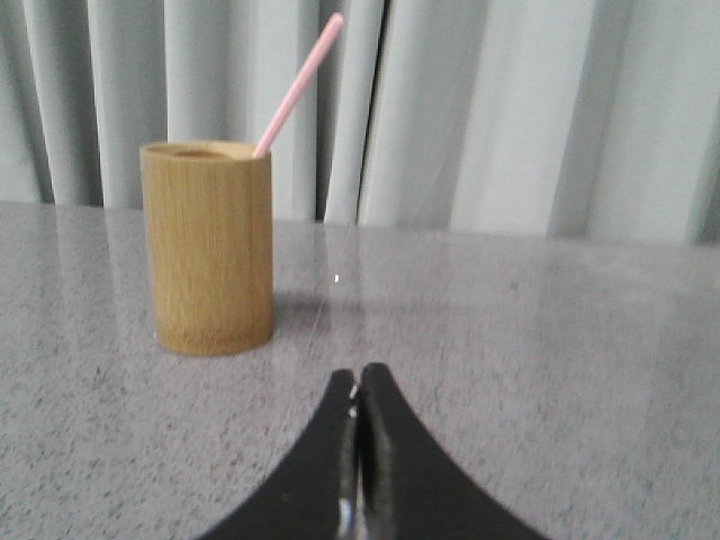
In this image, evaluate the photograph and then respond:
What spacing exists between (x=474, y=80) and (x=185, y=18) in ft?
1.127

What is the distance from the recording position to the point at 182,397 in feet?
1.019

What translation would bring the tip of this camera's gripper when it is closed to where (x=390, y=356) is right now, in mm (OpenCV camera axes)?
(20, 34, 251)

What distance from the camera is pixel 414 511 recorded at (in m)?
0.065

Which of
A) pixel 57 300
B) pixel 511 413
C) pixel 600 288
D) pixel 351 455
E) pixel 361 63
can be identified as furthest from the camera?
pixel 361 63

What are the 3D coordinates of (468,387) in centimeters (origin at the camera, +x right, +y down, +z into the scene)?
(6.8, 7.9, 33.5)

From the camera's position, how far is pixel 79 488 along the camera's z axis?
0.242 metres

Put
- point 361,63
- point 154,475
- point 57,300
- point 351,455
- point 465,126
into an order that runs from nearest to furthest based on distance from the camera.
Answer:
point 351,455 → point 154,475 → point 57,300 → point 361,63 → point 465,126

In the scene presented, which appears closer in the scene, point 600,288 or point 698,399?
point 698,399

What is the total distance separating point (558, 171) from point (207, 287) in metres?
0.477

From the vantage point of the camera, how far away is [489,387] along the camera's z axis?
0.336 meters

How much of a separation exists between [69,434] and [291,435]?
109mm

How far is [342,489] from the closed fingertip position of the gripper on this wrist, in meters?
0.046

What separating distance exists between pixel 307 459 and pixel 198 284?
0.272 meters

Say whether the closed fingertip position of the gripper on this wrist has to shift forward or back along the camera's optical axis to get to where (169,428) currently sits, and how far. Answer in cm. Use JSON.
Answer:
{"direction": "forward", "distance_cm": 16.8}

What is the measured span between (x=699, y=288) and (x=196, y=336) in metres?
0.460

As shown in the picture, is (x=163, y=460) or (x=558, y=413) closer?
(x=163, y=460)

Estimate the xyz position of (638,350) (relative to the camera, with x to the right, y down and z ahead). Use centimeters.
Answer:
(19.9, 6.6, 39.4)

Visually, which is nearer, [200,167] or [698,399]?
[200,167]

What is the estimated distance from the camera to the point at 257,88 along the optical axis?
0.667 m

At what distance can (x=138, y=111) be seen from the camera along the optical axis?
27.45 inches

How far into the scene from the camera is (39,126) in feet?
2.284

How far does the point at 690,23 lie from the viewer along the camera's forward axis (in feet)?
2.017

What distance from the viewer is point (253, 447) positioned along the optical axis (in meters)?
0.273

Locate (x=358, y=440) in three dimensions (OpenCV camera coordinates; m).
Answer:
(0.000, 0.029, 0.087)

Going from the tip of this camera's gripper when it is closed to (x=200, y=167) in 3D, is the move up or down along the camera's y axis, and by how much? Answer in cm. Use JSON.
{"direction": "up", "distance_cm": 8.3}

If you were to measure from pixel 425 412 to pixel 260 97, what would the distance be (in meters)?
0.482
